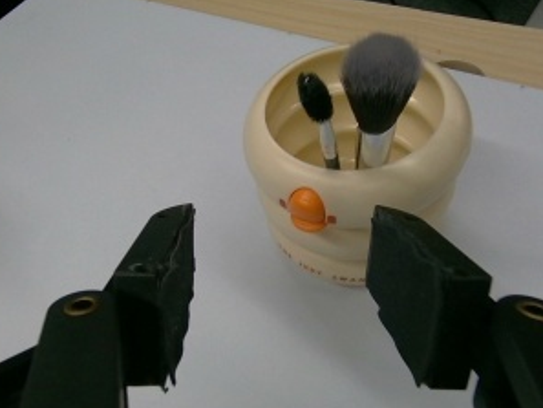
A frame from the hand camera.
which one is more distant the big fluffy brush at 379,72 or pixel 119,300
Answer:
big fluffy brush at 379,72
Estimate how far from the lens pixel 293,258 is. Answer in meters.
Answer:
0.228
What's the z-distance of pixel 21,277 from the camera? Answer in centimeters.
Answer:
28.1
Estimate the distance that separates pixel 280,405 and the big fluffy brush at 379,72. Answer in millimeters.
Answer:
170
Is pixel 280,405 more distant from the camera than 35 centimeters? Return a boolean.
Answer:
false
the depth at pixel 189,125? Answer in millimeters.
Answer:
331
